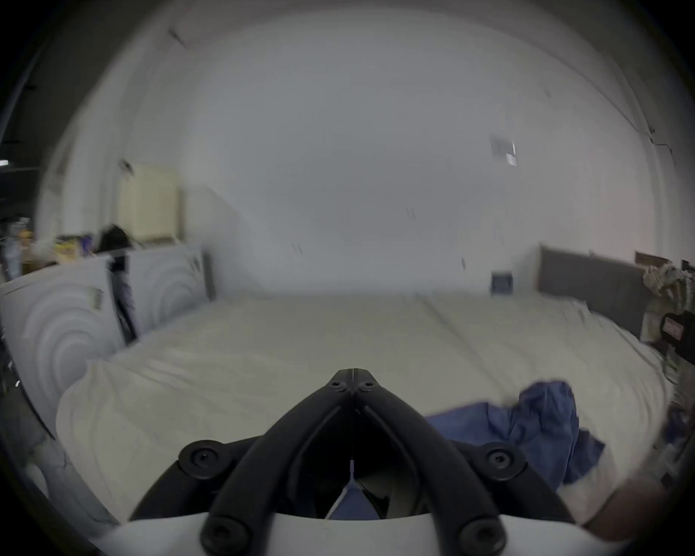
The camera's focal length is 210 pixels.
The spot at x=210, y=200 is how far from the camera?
approximately 118.9 cm
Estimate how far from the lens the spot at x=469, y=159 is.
approximately 101.3 cm
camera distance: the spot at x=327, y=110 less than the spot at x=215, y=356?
no
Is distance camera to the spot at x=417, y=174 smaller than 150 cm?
yes
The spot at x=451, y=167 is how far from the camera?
approximately 103.9 cm
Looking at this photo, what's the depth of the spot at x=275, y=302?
approximately 100.2 cm
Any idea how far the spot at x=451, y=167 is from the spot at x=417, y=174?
approximately 22.2 cm
